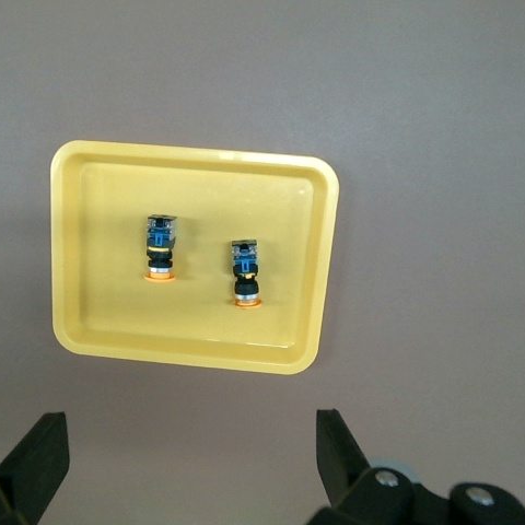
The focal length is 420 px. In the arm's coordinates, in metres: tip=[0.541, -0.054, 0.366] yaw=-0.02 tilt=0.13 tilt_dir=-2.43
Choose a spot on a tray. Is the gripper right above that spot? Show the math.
Tray: at (225, 196)
Spot straight below the gripper: (235, 258)
Gap right in the image ≈ -0.012 m
Gap up in the image ≈ 0.069 m
Image right, in the arm's axes = (cos(yaw), sin(yaw)) = (cos(-0.02), sin(-0.02)) = (1.000, -0.020)
Image up, in the arm's axes = (-sin(yaw), cos(yaw)) = (0.020, 1.000)
Move = gap right × image right + gap up × image up = -0.012 × (1.000, -0.020) + 0.069 × (0.020, 1.000) = (-0.011, 0.069) m
Target = tip + move = (0.541, -0.054) + (-0.011, 0.069) = (0.530, 0.015) m
Distance to move = √((-0.011)² + 0.069²) = 0.070 m
Lined up (within 0.02 m)? 0.070 ≥ 0.02, so no
